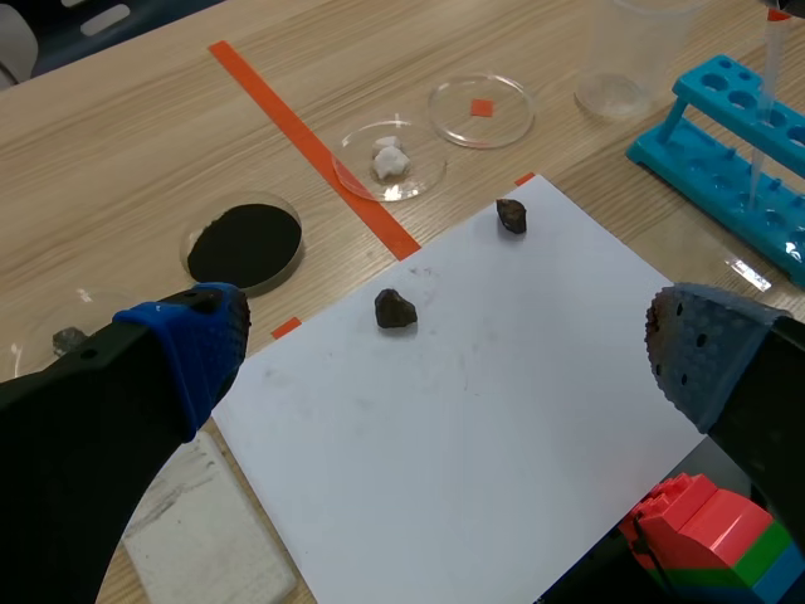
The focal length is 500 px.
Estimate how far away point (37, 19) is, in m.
0.951
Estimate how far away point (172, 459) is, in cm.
26.8
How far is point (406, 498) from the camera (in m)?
0.274
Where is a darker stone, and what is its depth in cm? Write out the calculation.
Pixel: (395, 311)
Endpoints: (375, 308), (414, 308)
Span in pixels = 414 − 375 = 39 px
Actual span ≈ 2.5 cm
Depth = focal length × actual span ÷ span in pixels = 500 × 2.5 ÷ 39 = 32.1 cm
